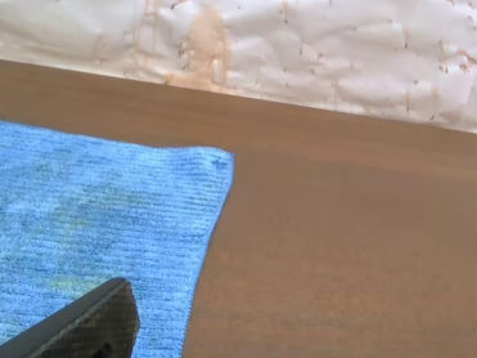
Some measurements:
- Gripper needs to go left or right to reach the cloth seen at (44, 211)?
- left
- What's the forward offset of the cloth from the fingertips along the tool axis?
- approximately 7.8 in
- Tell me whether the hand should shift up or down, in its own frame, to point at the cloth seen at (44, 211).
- down
